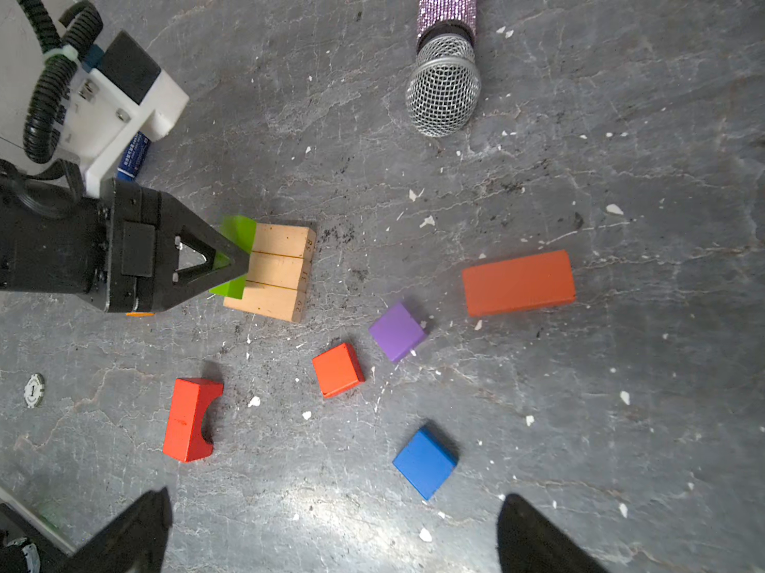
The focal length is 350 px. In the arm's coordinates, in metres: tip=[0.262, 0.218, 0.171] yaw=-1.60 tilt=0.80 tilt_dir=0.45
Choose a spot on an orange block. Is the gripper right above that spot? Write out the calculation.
Orange block: at (528, 282)
Going straight down, the gripper lands at: (426, 440)
Offset right in the image ≈ 0.067 m
Offset up in the image ≈ 0.090 m
Image right, in the arm's axes = (cos(yaw), sin(yaw)) = (cos(-1.60), sin(-1.60)) = (-0.029, -1.000)
Image up, in the arm's axes = (-sin(yaw), cos(yaw)) = (1.000, -0.029)
Move = offset right × image right + offset up × image up = 0.067 × (-0.029, -1.000) + 0.090 × (1.000, -0.029) = (0.088, -0.070) m
Goal = tip + move = (0.262, 0.218) + (0.088, -0.070) = (0.350, 0.148) m
Length of the move = √(0.088² + (-0.070)²) = 0.112 m
Lined up (within 0.02 m)? 0.112 ≥ 0.02, so no
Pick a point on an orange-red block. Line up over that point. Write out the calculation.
Orange-red block: at (197, 392)
Going straight down, the gripper lands at: (426, 440)
Offset right in the image ≈ -0.184 m
Offset up in the image ≈ 0.031 m
Image right, in the arm's axes = (cos(yaw), sin(yaw)) = (cos(-1.60), sin(-1.60)) = (-0.029, -1.000)
Image up, in the arm's axes = (-sin(yaw), cos(yaw)) = (1.000, -0.029)
Move = offset right × image right + offset up × image up = -0.184 × (-0.029, -1.000) + 0.031 × (1.000, -0.029) = (0.036, 0.183) m
Goal = tip + move = (0.262, 0.218) + (0.036, 0.183) = (0.298, 0.401) m
Length of the move = √(0.036² + 0.183²) = 0.187 m
Lined up before moving (within 0.02 m)? 0.187 ≥ 0.02, so no
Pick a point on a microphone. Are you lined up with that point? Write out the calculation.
Microphone: at (445, 82)
Going straight down, the gripper lands at: (426, 440)
Offset right in the image ≈ 0.033 m
Offset up in the image ≈ 0.211 m
Image right, in the arm's axes = (cos(yaw), sin(yaw)) = (cos(-1.60), sin(-1.60)) = (-0.029, -1.000)
Image up, in the arm's axes = (-sin(yaw), cos(yaw)) = (1.000, -0.029)
Move = offset right × image right + offset up × image up = 0.033 × (-0.029, -1.000) + 0.211 × (1.000, -0.029) = (0.210, -0.039) m
Goal = tip + move = (0.262, 0.218) + (0.210, -0.039) = (0.472, 0.179) m
Length of the move = √(0.210² + (-0.039)²) = 0.214 m
Lined up (within 0.02 m)? 0.214 ≥ 0.02, so no
